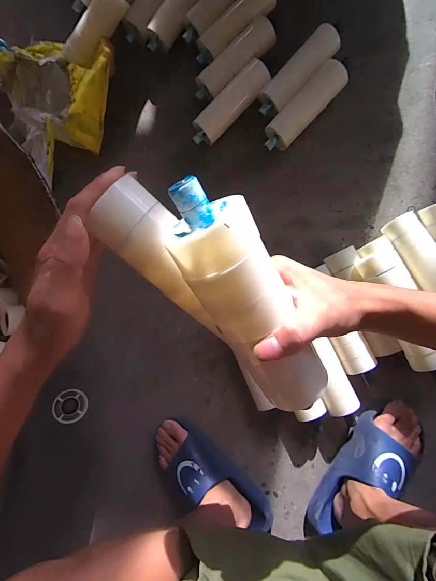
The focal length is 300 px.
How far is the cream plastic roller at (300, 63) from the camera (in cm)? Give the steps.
Edges: (336, 29), (261, 113)
Actual size ≈ 22.9 cm
Size in the image = √((336 − 261)² + (113 − 29)²) = 113 px
Distance from the camera = focal length × actual size / size in the image = 300 × 22.9 / 113 = 60.8 cm
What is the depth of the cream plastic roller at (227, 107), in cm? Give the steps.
Edges: (265, 66), (194, 141)
Actual size ≈ 21.9 cm
Size in the image = √((265 − 194)² + (141 − 66)²) = 103 px
Distance from the camera = focal length × actual size / size in the image = 300 × 21.9 / 103 = 63.8 cm
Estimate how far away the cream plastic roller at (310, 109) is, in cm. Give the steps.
Edges: (344, 65), (267, 147)
Actual size ≈ 23.1 cm
Size in the image = √((344 − 267)² + (147 − 65)²) = 112 px
Distance from the camera = focal length × actual size / size in the image = 300 × 23.1 / 112 = 61.9 cm
